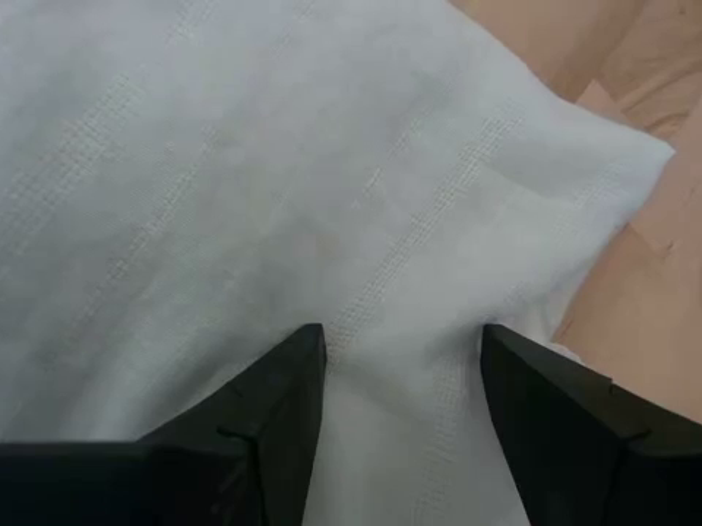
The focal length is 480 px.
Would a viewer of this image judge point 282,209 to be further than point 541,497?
Yes

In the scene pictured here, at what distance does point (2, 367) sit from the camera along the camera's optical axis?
9.2 cm

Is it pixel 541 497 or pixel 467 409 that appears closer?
pixel 541 497

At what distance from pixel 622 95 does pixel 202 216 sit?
0.18m

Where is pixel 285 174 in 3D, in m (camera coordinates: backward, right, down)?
(-0.107, -0.015, -0.020)

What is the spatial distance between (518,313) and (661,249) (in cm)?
12.1

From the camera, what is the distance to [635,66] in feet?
0.63

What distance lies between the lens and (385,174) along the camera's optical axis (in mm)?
112

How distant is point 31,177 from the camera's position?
0.09 meters

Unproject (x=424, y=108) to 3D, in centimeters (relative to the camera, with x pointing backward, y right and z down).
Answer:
(-11.4, 1.8, -3.7)

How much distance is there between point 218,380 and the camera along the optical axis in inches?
4.07

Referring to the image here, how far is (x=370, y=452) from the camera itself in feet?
0.36

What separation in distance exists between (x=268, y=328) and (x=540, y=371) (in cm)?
5.7

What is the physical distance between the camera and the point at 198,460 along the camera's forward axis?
0.04 m

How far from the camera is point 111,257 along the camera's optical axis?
9.7cm

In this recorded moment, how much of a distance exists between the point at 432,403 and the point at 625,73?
16.8 centimetres
